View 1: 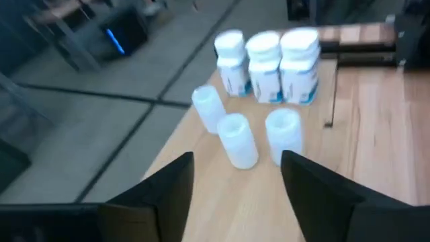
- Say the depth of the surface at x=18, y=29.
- approximately 3.70 meters
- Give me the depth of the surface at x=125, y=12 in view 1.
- approximately 2.97 meters
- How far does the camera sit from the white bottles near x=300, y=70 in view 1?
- approximately 0.25 meters
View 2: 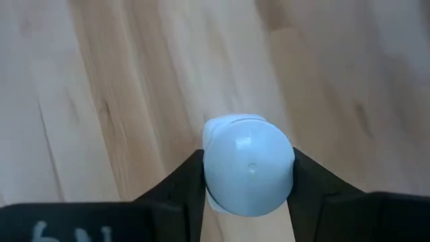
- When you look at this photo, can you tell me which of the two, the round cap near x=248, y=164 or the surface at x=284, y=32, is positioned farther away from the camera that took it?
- the surface at x=284, y=32
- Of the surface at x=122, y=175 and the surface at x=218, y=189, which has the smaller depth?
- the surface at x=218, y=189
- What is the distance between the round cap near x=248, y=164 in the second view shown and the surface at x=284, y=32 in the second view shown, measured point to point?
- approximately 0.19 meters
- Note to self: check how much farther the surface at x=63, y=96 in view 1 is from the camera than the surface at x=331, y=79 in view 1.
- approximately 2.77 meters
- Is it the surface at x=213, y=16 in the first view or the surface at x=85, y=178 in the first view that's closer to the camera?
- the surface at x=85, y=178 in the first view
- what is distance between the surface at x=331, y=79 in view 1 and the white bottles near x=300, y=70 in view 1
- approximately 0.08 meters
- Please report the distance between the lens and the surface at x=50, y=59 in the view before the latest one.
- approximately 4.16 meters
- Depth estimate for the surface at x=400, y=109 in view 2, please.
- approximately 0.24 meters
